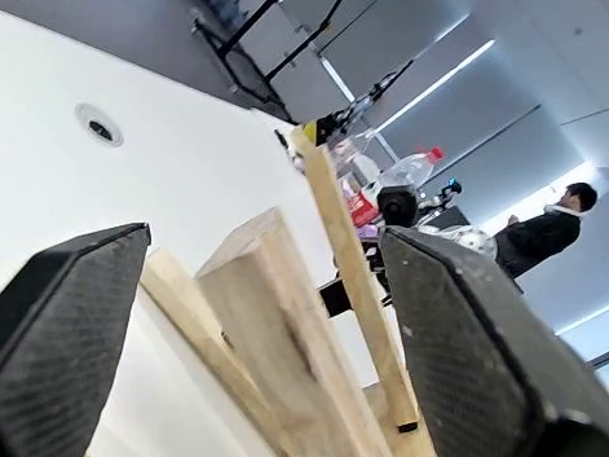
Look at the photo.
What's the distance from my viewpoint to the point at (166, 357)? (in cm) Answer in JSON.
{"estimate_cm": 29.0}
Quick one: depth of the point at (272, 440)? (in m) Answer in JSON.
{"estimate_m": 0.333}
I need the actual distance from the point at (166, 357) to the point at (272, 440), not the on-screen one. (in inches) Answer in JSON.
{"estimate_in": 4.7}
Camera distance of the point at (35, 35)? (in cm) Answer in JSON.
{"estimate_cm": 41.1}
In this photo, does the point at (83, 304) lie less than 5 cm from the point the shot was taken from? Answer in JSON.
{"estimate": false}
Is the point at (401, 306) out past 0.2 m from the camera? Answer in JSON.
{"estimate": false}
